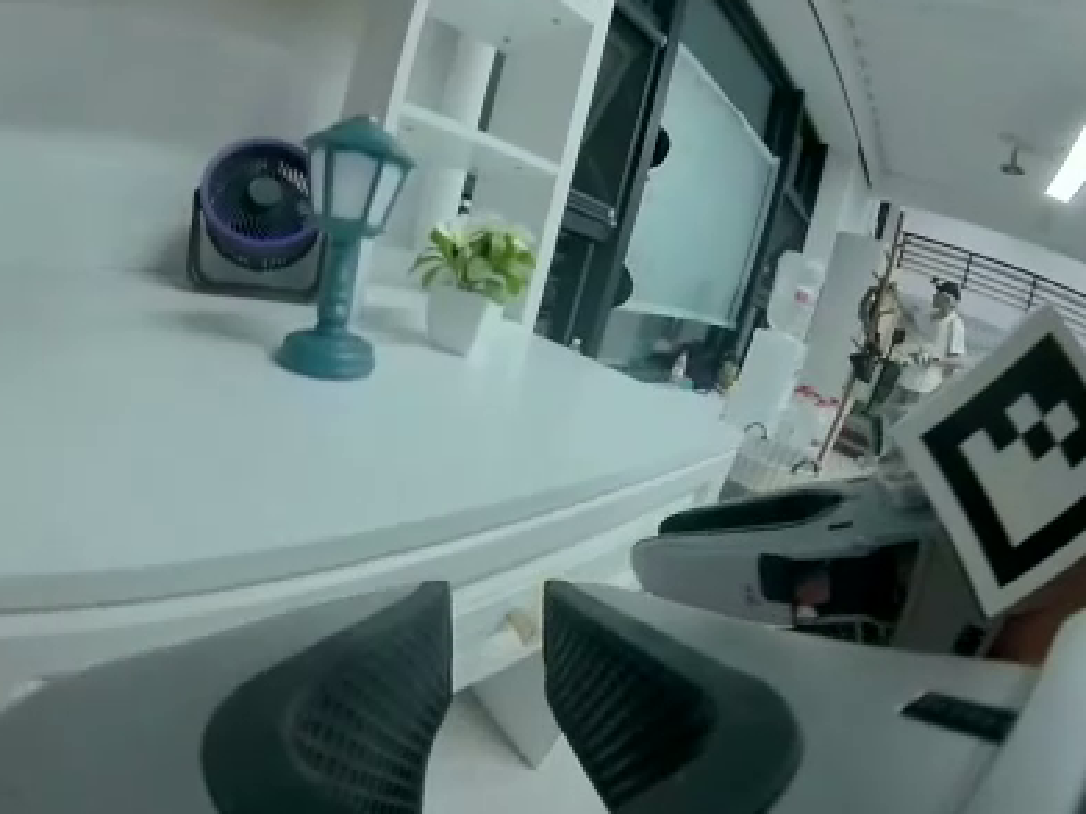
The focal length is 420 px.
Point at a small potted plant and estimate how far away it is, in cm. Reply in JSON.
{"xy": [476, 262], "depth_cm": 39.3}
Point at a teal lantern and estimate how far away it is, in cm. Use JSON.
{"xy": [359, 165], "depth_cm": 25.3}
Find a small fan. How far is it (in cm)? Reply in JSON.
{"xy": [254, 237], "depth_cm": 44.0}
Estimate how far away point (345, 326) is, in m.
0.315
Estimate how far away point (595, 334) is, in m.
1.750
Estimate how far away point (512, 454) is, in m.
0.258
